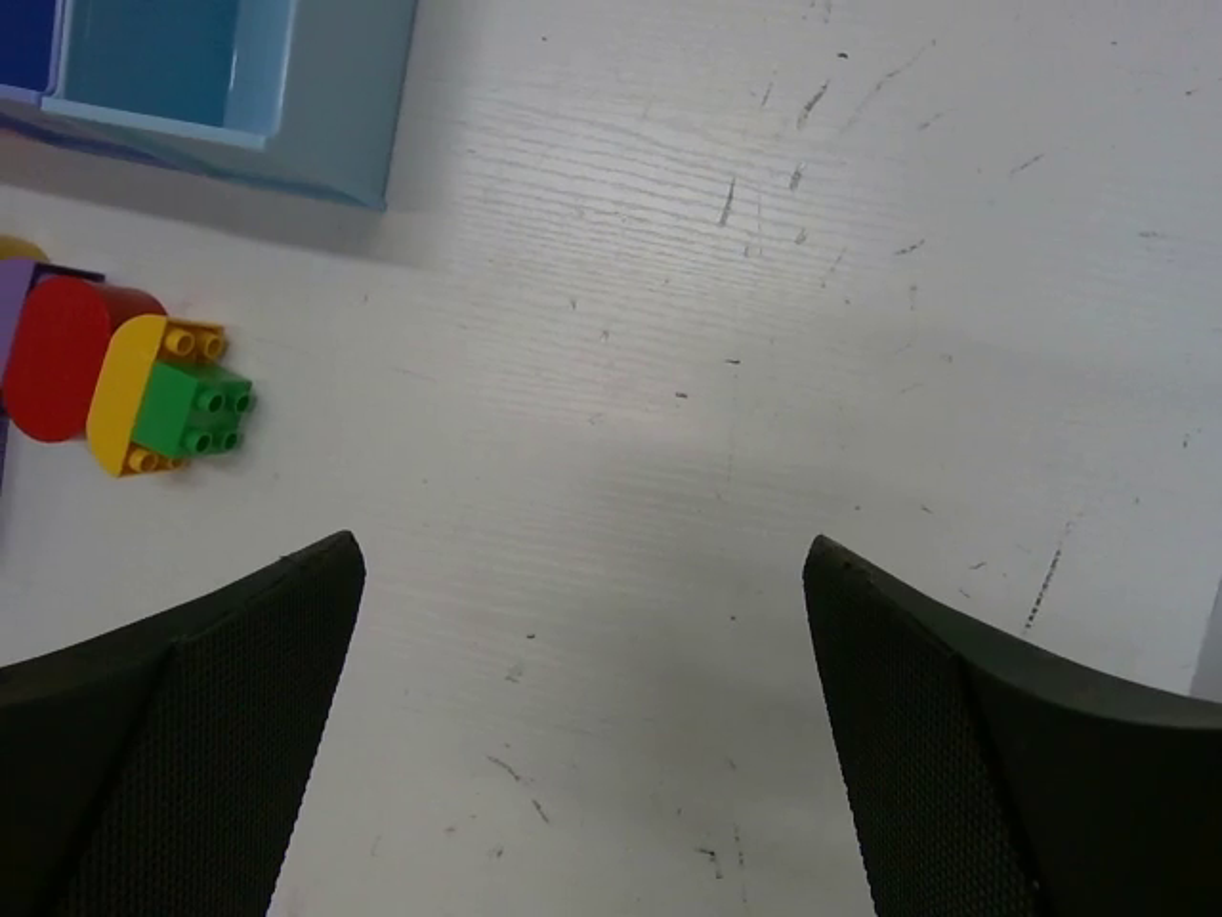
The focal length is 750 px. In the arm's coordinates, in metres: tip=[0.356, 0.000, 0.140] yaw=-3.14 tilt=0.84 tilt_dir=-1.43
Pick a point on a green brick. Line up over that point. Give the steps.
Green brick: pixel (197, 405)
Where the gripper would land: (649, 494)
Offset right in the picture: about -0.165 m
Offset up in the picture: about 0.030 m
Picture right, in the arm's axes = (cos(yaw), sin(yaw)) = (cos(-3.14), sin(-3.14)) = (-1.000, -0.002)
Picture up, in the arm's axes = (-sin(yaw), cos(yaw)) = (0.002, -1.000)
Move = offset right * picture right + offset up * picture up = -0.165 * (-1.000, -0.002) + 0.030 * (0.002, -1.000) = (0.165, -0.030) m
Target = tip + move = (0.356, 0.000) + (0.165, -0.030) = (0.521, -0.030) m
Length of the move = sqrt(0.165^2 + (-0.030)^2) = 0.168 m
Lined up before moving (within 0.02 m)? 0.168 >= 0.02, so no
